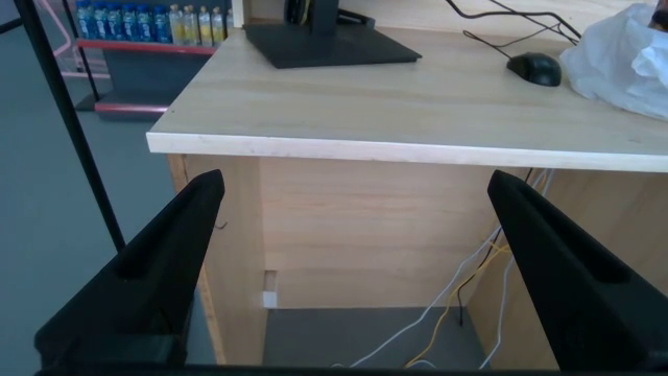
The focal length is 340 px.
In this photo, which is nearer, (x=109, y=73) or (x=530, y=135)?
(x=530, y=135)

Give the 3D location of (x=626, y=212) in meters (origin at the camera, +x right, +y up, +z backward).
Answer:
(0.584, -0.041, -0.656)

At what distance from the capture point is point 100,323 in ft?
0.215

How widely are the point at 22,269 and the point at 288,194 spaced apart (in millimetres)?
1038

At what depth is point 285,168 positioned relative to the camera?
32.04 inches

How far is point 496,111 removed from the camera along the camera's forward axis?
1.270ft

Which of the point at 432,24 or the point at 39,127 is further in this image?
the point at 39,127

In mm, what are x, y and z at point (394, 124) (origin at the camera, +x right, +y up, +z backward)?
(63, 69, -345)

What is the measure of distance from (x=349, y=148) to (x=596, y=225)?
0.693 m

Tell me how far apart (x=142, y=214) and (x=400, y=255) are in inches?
41.87

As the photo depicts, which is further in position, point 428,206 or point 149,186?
point 149,186

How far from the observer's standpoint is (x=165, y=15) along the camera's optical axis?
5.075 feet

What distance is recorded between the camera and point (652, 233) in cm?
61.2

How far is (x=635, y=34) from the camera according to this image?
36.6 cm

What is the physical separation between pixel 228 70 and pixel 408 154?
235mm

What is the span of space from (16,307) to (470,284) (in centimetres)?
149.1

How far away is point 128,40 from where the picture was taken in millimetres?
1578

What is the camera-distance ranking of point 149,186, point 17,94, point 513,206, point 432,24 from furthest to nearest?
point 17,94, point 149,186, point 432,24, point 513,206

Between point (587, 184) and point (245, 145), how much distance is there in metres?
0.775

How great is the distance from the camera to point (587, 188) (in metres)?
0.737

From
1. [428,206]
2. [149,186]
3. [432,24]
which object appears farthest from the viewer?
[149,186]

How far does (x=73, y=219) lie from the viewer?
129.0 cm

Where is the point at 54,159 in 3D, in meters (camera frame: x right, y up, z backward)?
(-1.250, 0.146, -1.488)
